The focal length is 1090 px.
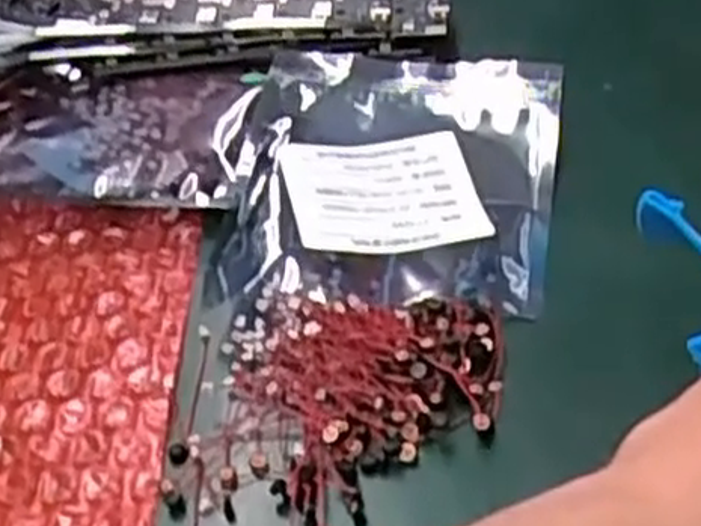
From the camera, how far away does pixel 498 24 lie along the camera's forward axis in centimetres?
40.7

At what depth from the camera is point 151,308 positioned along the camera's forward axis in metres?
0.324

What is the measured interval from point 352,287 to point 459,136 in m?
0.073

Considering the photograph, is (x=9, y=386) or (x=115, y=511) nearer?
(x=115, y=511)

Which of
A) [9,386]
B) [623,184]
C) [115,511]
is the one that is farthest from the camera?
[623,184]

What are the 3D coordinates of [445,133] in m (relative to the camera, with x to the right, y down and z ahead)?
(0.031, -0.042, 0.352)

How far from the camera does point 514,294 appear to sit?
1.029ft

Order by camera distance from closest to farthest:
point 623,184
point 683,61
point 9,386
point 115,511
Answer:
point 115,511, point 9,386, point 623,184, point 683,61

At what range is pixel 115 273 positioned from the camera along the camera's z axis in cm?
33.8

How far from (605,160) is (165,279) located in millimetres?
145

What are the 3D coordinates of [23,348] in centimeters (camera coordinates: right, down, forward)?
(-9.3, 2.4, 31.6)

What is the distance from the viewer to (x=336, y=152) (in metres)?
0.349

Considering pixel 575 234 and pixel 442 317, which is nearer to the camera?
pixel 442 317

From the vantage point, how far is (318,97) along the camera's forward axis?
0.365 m

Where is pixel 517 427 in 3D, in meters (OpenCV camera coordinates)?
(0.043, 0.042, 0.283)

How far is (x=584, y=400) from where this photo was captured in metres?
0.288

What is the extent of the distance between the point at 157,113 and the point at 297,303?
0.348ft

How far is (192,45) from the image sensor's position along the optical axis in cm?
40.1

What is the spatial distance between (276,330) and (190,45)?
0.479 feet

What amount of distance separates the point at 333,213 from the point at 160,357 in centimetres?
6.6

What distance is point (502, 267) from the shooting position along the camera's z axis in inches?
12.59

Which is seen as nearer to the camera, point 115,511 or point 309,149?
point 115,511

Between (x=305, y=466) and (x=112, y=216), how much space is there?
0.121 m
